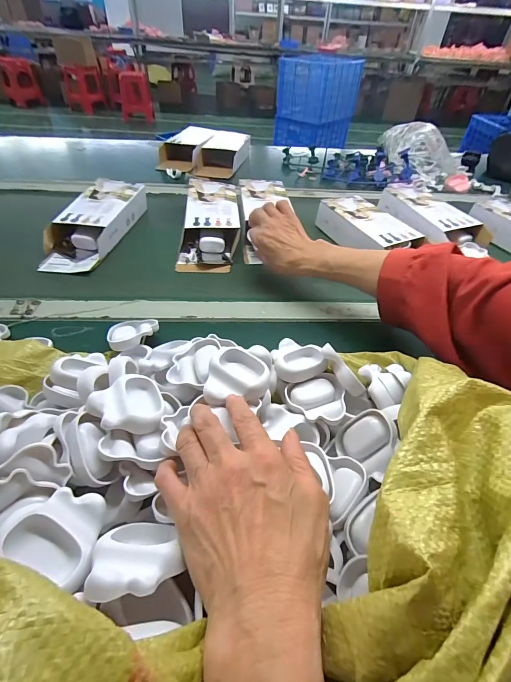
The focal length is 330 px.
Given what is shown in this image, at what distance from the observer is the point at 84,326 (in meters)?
0.452

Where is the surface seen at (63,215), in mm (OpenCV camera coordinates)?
(-332, -217, 568)

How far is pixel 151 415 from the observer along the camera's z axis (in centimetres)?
29.0

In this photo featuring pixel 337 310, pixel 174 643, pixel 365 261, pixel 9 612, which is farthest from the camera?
pixel 337 310

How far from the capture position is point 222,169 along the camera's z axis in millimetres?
860

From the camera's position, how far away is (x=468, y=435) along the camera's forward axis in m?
0.200

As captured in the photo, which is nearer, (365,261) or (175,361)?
(175,361)

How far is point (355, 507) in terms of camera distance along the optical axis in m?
0.273

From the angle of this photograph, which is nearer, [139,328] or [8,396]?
[8,396]

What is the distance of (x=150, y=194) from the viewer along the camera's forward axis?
2.462ft

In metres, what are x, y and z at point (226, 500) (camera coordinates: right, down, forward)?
(-0.018, 0.097, 0.200)

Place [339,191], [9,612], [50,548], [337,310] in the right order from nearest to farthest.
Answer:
[9,612] < [50,548] < [337,310] < [339,191]

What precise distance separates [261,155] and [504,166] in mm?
703

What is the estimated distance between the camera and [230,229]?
575 millimetres

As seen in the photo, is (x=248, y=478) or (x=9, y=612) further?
(x=248, y=478)

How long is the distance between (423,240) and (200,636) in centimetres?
61.7

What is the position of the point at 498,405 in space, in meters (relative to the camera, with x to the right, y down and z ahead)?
(0.148, 0.039, 0.201)

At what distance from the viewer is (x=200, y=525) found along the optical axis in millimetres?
199

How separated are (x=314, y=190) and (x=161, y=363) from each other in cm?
65.0

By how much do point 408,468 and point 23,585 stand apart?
0.166m

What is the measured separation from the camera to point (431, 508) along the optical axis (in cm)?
15.0

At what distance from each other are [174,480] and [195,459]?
0.020 meters

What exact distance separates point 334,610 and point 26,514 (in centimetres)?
19.2
